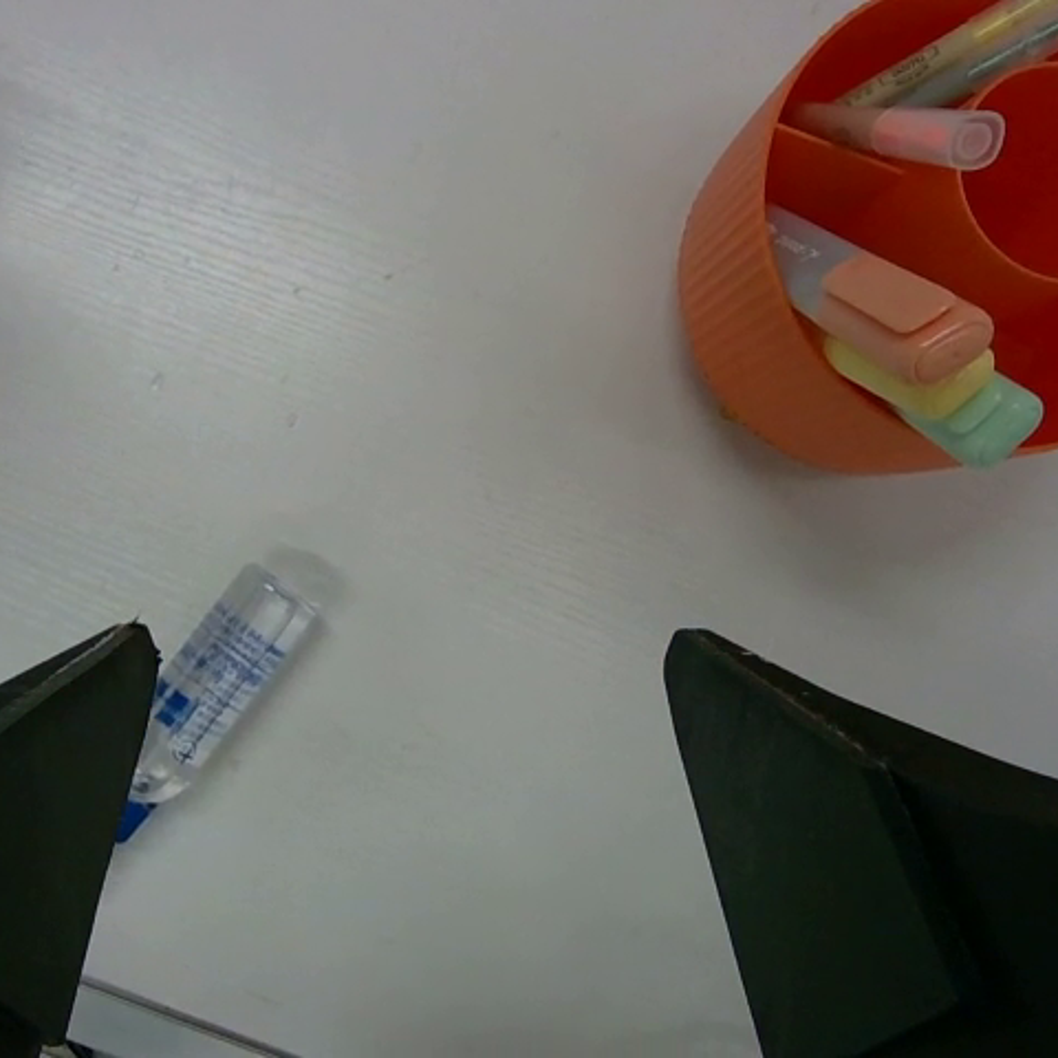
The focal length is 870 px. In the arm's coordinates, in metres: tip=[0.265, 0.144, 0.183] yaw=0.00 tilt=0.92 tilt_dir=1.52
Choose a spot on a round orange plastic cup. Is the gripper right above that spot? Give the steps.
Round orange plastic cup: pixel (1017, 232)
Going straight down, the gripper lands at: (380, 612)
Gap right in the picture ≈ 0.203 m
Gap up in the picture ≈ 0.122 m
Picture right, in the arm's axes = (cos(yaw), sin(yaw)) = (cos(0.00), sin(0.00)) = (1.000, 0.000)
Picture up, in the arm's axes = (-sin(yaw), cos(yaw)) = (0.000, 1.000)
Move = gap right × picture right + gap up × picture up = 0.203 × (1.000, 0.000) + 0.122 × (0.000, 1.000) = (0.203, 0.122) m
New position = tip + move = (0.265, 0.144) + (0.203, 0.122) = (0.468, 0.266) m
Distance to move = √(0.203² + 0.122²) = 0.237 m
Lined up (within 0.02 m)? 0.237 ≥ 0.02, so no
